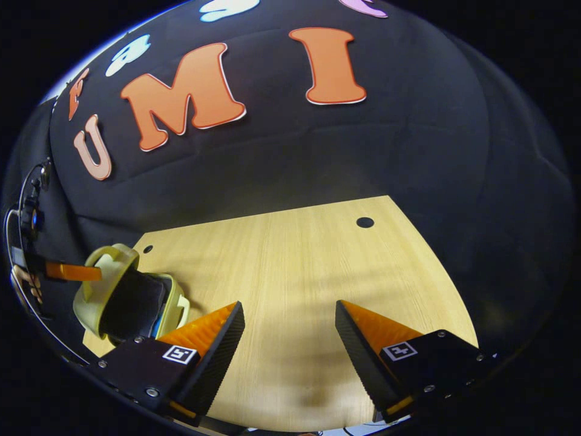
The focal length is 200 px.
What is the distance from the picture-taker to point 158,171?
1.721 feet

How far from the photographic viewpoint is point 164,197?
60.6 centimetres

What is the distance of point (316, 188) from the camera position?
0.625m

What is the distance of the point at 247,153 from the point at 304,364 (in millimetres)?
595

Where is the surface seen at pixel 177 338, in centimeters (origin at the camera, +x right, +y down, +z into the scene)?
(-6.8, 8.2, 8.1)

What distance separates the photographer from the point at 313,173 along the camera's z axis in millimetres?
584

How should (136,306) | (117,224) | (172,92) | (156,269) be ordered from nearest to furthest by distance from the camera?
1. (136,306)
2. (172,92)
3. (156,269)
4. (117,224)

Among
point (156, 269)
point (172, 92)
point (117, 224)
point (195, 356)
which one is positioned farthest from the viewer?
point (117, 224)

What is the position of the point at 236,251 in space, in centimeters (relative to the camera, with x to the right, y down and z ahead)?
(-16.5, 11.6, 57.1)

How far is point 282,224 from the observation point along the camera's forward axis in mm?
643

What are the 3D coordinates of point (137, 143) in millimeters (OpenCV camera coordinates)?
(-482, -276, 429)

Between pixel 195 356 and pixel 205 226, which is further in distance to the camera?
pixel 205 226

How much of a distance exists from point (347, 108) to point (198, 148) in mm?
438

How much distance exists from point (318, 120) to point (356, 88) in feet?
0.509

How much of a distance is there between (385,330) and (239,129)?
54.7 centimetres

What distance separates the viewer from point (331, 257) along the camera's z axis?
1.593 feet

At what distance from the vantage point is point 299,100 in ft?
1.357

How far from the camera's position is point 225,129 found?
45.8 cm

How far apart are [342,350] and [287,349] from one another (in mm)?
105

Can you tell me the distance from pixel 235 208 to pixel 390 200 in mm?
557

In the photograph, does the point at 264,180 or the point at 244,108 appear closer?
the point at 244,108

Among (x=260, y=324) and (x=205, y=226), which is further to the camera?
(x=205, y=226)

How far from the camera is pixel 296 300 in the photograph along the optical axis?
0.395 m
